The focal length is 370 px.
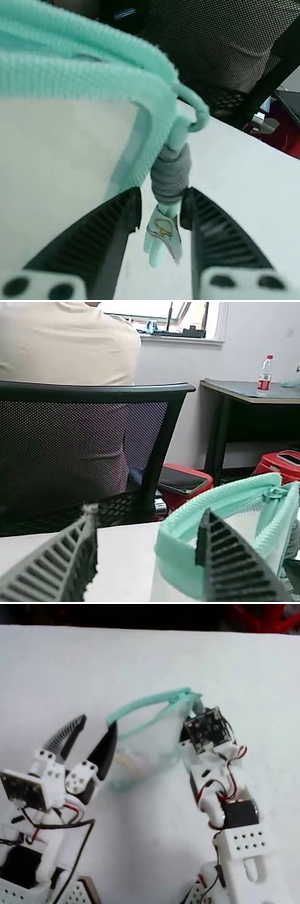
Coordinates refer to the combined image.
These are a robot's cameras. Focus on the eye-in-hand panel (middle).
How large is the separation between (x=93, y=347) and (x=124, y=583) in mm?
484

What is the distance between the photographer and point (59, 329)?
66.9cm

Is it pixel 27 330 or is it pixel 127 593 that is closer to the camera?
pixel 127 593

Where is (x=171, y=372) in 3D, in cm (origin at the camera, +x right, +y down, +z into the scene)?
(12.1, -46.1, 214.5)

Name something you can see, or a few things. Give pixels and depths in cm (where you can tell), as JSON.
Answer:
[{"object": "red-capped bottle", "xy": [262, 377]}, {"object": "dark desk", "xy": [248, 388]}, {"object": "red case", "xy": [288, 469]}, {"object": "black mesh office chair", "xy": [53, 452]}, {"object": "white wall", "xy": [280, 313], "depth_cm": 223.8}]

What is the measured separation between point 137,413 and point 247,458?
1.658 m

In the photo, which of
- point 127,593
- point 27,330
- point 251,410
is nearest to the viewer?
point 127,593

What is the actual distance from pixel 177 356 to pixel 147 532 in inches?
71.29

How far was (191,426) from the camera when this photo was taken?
2.267 m

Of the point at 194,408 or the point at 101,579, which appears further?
the point at 194,408

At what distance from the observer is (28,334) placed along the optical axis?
639mm

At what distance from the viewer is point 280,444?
87.59 inches

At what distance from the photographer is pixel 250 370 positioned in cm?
230.1

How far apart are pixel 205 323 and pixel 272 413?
0.661 meters

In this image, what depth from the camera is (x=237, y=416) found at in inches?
83.34

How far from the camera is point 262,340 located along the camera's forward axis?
226.8cm

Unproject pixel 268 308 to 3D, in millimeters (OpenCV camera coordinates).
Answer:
(685, -835, 2211)

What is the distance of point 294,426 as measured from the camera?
7.195ft
